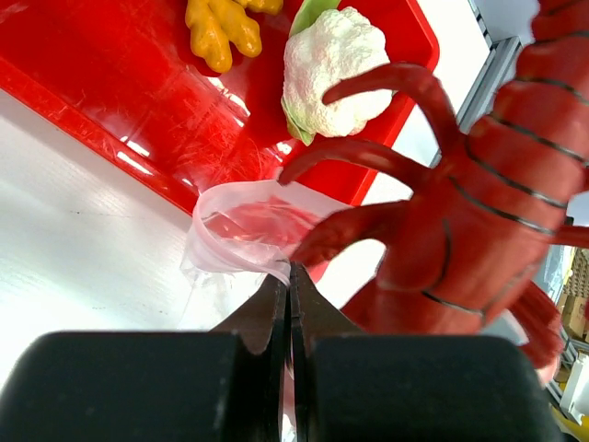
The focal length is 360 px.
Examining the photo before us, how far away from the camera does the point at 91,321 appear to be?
11.01 inches

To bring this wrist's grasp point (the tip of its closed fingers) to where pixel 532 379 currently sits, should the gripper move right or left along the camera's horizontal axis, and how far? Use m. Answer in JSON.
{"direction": "right", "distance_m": 0.023}

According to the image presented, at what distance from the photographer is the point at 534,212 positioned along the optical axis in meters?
0.13

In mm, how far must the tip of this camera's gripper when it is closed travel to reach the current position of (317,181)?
225

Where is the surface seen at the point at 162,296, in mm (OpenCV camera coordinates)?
(-116, 62, 310)

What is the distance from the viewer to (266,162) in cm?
34.9

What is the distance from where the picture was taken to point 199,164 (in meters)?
0.31

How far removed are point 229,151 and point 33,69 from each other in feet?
0.49

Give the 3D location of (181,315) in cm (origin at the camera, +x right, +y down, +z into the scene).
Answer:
(-10.3, 8.2, 32.2)

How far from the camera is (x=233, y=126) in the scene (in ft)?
1.07

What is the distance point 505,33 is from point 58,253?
28.39 inches

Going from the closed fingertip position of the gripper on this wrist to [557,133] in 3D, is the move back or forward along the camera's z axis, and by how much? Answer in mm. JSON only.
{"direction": "back", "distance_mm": 25}

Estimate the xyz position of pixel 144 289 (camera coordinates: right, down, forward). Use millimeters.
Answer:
(-127, 55, 301)

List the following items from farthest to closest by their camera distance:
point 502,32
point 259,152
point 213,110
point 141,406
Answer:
point 502,32
point 259,152
point 213,110
point 141,406

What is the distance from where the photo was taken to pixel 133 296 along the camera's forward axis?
11.67 inches

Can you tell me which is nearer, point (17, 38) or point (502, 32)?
point (17, 38)

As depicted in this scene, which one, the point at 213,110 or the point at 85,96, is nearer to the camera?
the point at 85,96

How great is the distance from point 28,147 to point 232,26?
7.00 inches

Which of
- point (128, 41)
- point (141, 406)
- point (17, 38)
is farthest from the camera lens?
point (128, 41)

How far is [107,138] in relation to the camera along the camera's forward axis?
20.7cm

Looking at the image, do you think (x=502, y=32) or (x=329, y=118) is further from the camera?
(x=502, y=32)

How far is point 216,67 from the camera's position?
0.30 meters

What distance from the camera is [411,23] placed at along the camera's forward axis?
34.8 centimetres

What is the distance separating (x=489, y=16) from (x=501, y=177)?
0.59 metres

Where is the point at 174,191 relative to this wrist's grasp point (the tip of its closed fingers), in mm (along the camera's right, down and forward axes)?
(-77, -40, 83)

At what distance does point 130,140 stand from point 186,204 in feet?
0.29

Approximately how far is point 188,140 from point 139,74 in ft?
0.20
